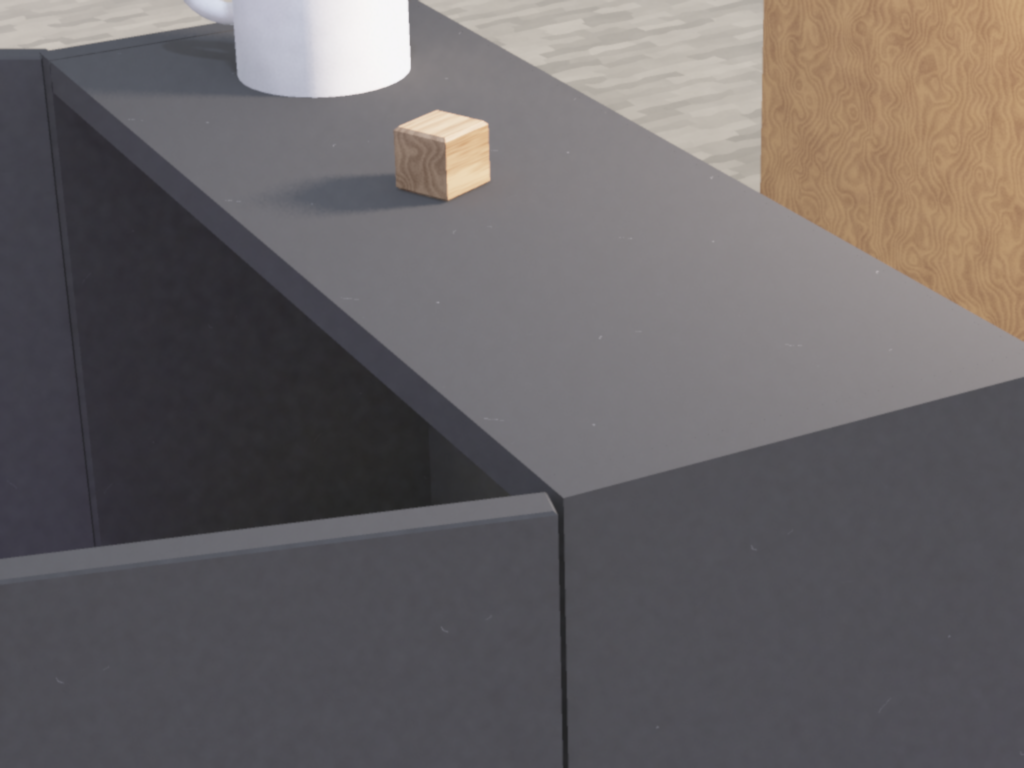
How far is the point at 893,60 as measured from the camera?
62.59 inches

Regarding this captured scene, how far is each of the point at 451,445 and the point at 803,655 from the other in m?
0.492

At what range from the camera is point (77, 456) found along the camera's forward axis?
120.5 cm

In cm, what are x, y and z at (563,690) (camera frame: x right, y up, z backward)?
(1.6, -9.2, -74.9)

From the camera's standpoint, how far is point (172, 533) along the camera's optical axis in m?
1.235

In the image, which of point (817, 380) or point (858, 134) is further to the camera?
point (858, 134)

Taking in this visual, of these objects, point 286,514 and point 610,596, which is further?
point 286,514

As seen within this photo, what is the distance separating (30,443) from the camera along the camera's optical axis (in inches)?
47.40

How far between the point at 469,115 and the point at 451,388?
0.876ft

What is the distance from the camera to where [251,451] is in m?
1.238

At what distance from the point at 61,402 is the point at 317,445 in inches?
5.32

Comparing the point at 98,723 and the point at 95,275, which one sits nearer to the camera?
the point at 98,723

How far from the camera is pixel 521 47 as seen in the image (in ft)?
13.959

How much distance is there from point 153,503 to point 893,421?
545 millimetres

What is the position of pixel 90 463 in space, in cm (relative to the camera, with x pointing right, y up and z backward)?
(-20.4, -3.8, -120.2)

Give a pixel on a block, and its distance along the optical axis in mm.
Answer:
(441, 155), 933 mm

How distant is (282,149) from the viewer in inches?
39.34

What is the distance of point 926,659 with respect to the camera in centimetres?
81.3
